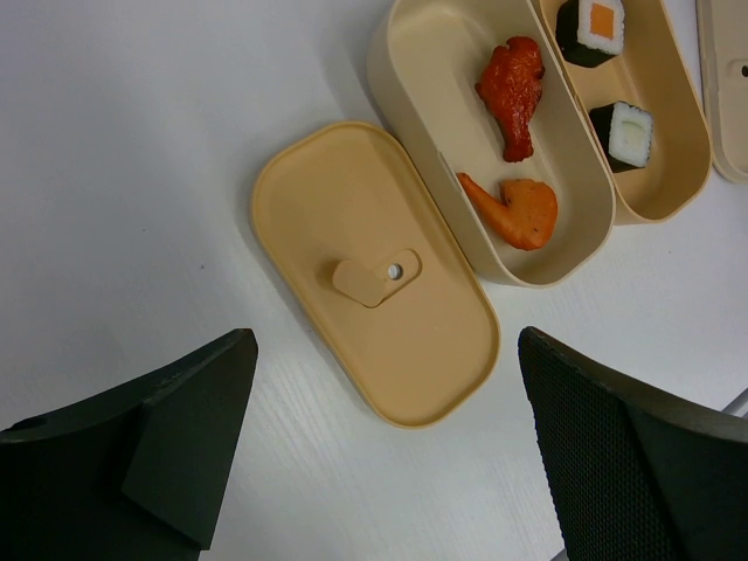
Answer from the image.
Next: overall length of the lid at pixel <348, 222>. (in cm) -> 18.7 centimetres
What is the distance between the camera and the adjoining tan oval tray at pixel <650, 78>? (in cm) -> 33.4 centimetres
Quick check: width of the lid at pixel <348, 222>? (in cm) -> 10.1 centimetres
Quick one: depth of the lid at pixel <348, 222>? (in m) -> 0.266 metres
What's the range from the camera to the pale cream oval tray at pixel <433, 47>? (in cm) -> 28.4 centimetres
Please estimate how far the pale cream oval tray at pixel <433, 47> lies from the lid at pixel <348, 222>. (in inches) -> 4.9 inches
